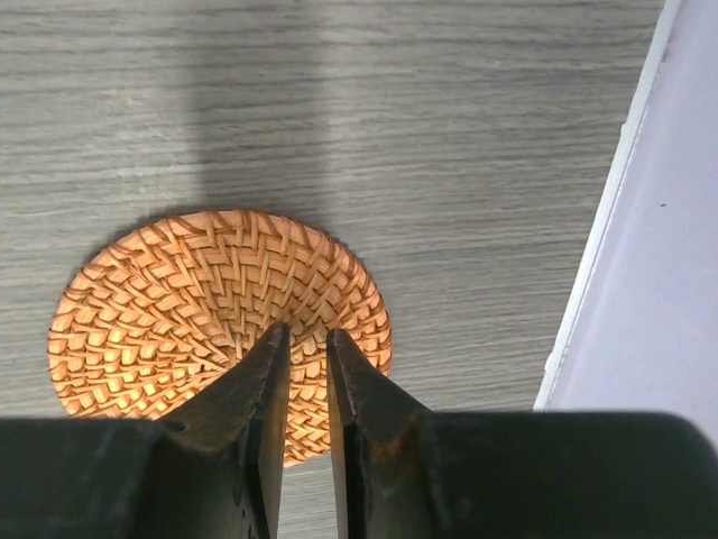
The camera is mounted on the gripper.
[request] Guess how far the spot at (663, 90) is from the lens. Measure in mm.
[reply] 158 mm
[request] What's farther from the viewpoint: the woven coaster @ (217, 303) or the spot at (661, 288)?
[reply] The spot at (661, 288)
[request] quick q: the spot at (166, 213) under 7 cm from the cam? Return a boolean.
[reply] False
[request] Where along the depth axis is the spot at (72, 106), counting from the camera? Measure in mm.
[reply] 109 mm
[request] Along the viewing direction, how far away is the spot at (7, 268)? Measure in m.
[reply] 0.124 m
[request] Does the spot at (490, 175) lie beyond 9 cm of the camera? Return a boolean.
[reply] True
